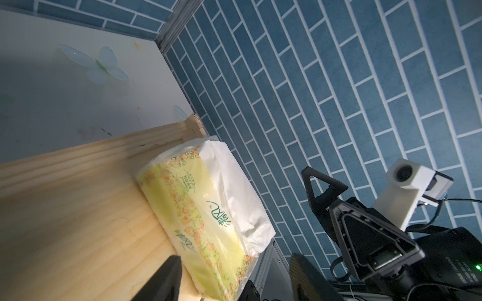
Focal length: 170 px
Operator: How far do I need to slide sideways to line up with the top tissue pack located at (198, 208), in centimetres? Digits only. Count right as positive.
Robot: -3.0
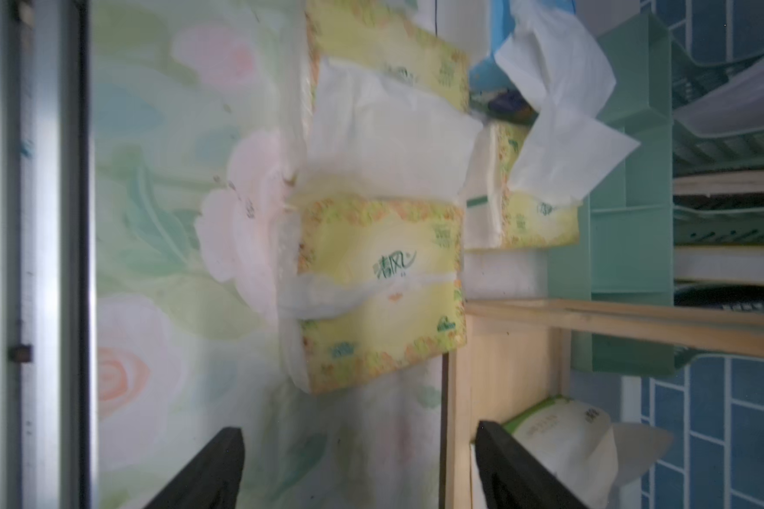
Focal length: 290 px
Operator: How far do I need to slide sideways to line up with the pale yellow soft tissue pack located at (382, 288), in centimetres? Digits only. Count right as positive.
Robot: 1.7
